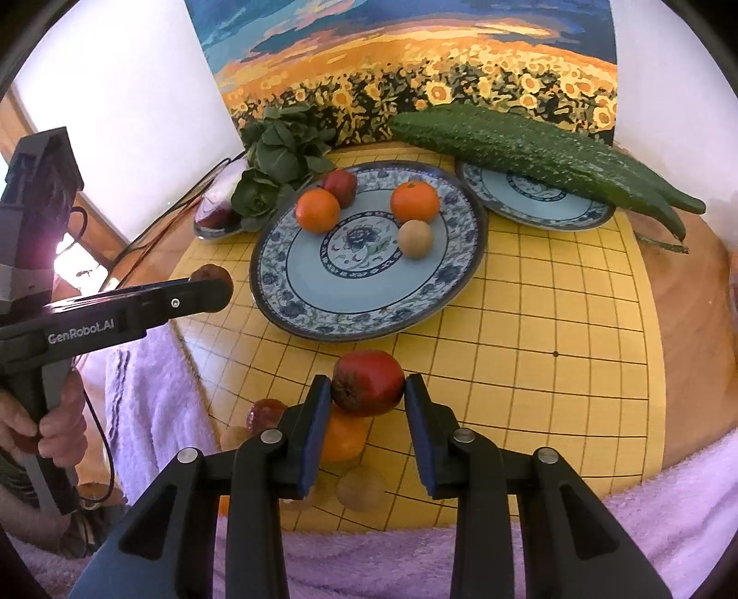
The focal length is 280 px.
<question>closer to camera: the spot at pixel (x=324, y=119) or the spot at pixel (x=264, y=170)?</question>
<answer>The spot at pixel (x=264, y=170)</answer>
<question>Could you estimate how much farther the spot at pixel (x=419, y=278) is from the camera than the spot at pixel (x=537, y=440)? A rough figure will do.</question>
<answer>6 cm</answer>
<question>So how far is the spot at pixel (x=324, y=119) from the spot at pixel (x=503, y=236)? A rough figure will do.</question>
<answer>26 cm</answer>
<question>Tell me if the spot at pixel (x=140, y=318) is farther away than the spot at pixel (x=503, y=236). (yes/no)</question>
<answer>No</answer>
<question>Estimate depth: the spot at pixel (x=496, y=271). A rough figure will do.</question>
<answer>17 cm</answer>
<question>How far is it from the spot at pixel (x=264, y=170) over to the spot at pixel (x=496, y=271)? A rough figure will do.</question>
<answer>22 cm</answer>
